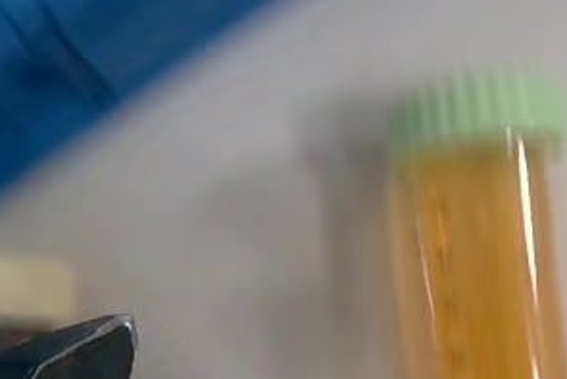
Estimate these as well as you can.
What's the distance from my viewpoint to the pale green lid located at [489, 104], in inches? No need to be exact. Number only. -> 5
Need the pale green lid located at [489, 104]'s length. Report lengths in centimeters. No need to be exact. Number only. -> 3
